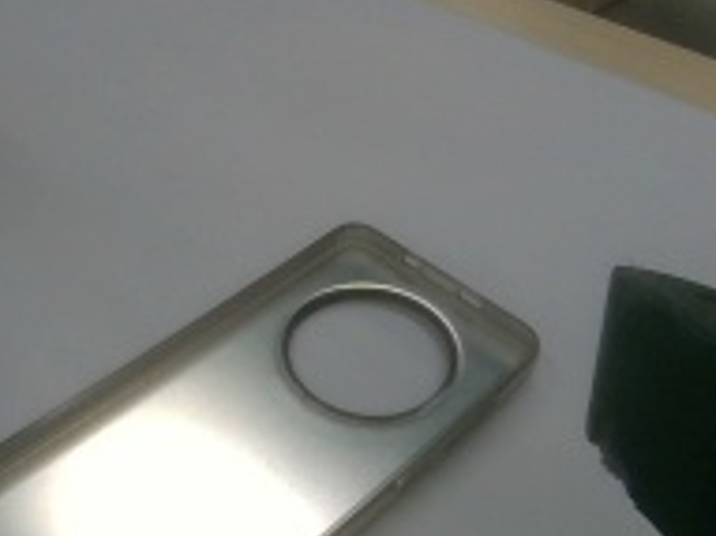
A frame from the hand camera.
Q: Say the depth of point 136,223.
[a] 14.3 cm
[b] 29.3 cm
A: b
Q: Say the depth of point 136,275.
[a] 43.6 cm
[b] 27.3 cm
[c] 69.8 cm
[d] 17.1 cm
A: b
Q: Say the depth of point 556,451.
[a] 108.5 cm
[b] 39.3 cm
[c] 23.7 cm
[d] 65.3 cm
A: c
Q: Say the depth of point 594,526.
[a] 10.7 cm
[b] 22.1 cm
[c] 15.4 cm
A: b
Q: Say the depth of point 474,511.
[a] 21.9 cm
[b] 43.3 cm
A: a
Q: Say the depth of point 642,181.
[a] 34.2 cm
[b] 71.4 cm
[c] 149.2 cm
A: a
